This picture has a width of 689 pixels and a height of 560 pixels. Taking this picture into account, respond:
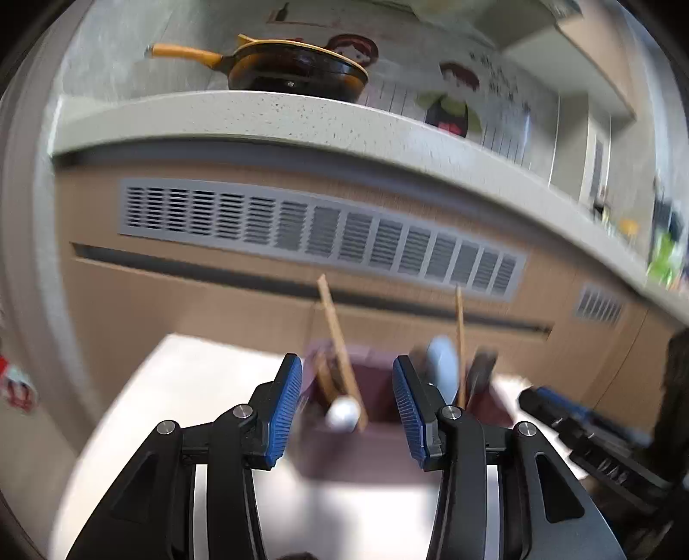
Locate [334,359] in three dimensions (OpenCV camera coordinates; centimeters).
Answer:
(-0.9, 5.7, 21.4)

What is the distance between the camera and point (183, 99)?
0.636 feet

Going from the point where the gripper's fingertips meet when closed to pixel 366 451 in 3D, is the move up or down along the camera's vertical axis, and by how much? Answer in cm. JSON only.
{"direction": "down", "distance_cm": 8.1}

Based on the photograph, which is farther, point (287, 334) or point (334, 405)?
point (287, 334)

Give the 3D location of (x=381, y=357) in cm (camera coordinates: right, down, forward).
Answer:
(3.3, 6.1, 23.6)

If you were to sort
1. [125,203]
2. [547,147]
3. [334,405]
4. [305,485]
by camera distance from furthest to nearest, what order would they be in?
1. [547,147]
2. [125,203]
3. [305,485]
4. [334,405]

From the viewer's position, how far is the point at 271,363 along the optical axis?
1.107ft

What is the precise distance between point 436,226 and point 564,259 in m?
0.263

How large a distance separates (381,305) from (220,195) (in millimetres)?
241

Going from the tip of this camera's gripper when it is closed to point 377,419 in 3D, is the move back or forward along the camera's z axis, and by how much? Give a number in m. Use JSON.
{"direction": "forward", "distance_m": 0.116}

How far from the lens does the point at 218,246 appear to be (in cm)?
29.0

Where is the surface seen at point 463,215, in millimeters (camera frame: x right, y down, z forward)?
(147, -94, 299)

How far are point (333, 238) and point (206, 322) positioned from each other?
0.675ft

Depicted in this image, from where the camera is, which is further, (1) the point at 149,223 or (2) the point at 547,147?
(2) the point at 547,147

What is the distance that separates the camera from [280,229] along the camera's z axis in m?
0.290

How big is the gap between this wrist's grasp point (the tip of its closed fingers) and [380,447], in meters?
0.087

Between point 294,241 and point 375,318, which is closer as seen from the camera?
point 294,241

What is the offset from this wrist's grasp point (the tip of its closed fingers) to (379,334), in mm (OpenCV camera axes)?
(47, 24, 225)

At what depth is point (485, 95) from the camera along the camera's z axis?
67.7 centimetres

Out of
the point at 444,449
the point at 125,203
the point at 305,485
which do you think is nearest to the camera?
the point at 444,449

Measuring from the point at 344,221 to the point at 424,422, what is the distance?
0.251 metres

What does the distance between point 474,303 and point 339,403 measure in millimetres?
269

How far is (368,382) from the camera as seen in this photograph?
0.750ft

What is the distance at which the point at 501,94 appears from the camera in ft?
2.194

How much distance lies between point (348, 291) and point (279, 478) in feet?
0.743

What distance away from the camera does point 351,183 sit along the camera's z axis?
0.277 m

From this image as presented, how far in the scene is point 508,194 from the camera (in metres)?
0.266
